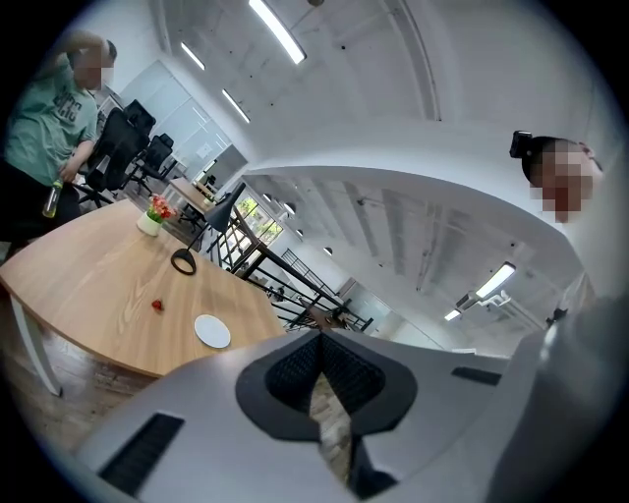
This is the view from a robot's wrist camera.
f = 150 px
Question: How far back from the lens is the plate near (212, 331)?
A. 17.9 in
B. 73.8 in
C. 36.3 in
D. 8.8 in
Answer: A. 17.9 in

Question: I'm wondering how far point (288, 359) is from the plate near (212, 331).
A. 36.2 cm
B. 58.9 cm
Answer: B. 58.9 cm

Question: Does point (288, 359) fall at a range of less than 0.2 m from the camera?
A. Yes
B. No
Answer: A. Yes

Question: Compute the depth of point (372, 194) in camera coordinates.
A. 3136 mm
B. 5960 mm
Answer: A. 3136 mm

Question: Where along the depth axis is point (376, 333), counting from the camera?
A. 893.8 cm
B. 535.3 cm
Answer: B. 535.3 cm

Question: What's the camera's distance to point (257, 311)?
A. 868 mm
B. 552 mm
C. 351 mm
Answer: A. 868 mm

